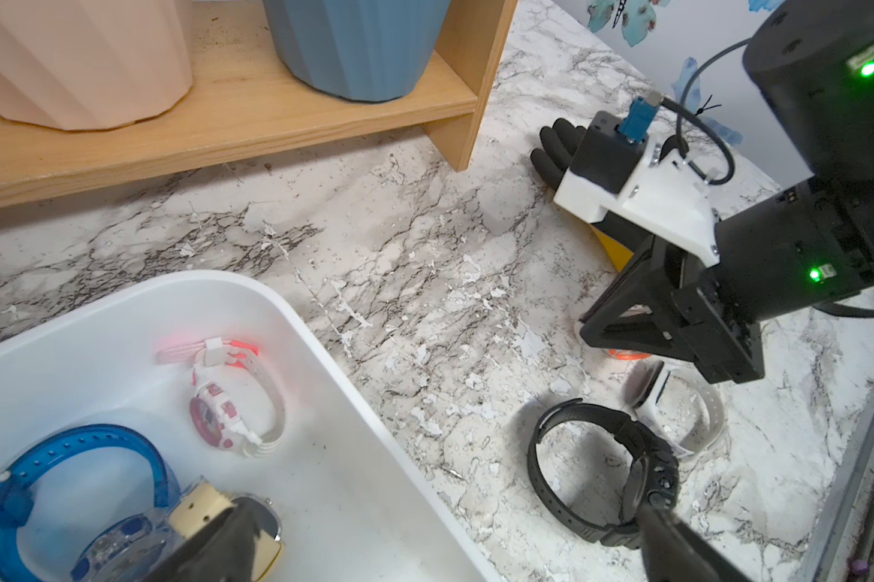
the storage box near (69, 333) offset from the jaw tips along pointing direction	8.8 centimeters.
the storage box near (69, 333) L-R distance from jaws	16.3 centimeters left.
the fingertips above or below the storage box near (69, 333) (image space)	Below.
